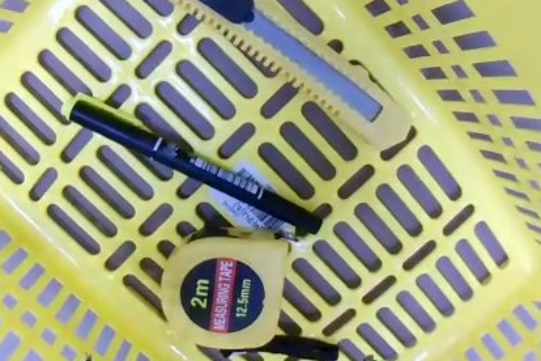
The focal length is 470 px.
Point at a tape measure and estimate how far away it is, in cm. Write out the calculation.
Position in the image: (224, 277)
Endpoints: (162, 282), (281, 294)
Span in pixels = sqrt((281 - 162)^2 + (294 - 282)^2) = 120 px
Real span: about 5.6 cm
Distance = focal length * real span / span in pixels = 470 * 5.6 / 120 = 21.9 cm
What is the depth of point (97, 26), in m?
0.204
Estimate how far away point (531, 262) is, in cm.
22.4
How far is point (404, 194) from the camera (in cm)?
22.1
